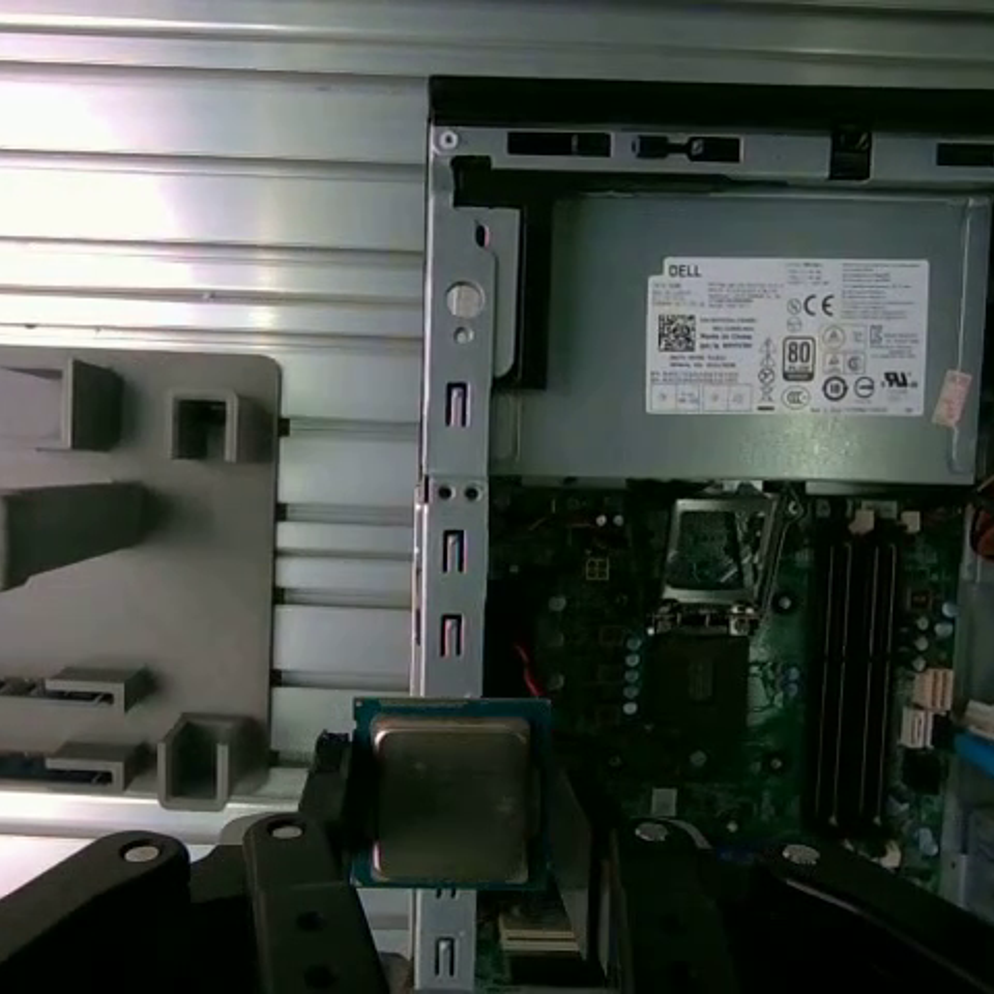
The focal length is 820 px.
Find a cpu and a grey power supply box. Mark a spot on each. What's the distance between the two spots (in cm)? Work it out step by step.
Cpu: pixel (448, 796), depth ≈ 15.4 cm
Grey power supply box: pixel (754, 334), depth ≈ 22.4 cm
Difference across the image ≈ 13.4 cm
Depth difference = 22.4 - 15.4 = 7.0 cm
Total distance = √(difference across the image² + depth difference²) = √(13.4² + 7.0²) = 15.1 cm
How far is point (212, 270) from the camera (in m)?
0.38
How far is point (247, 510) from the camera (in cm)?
38.2
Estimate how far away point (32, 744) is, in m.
0.39
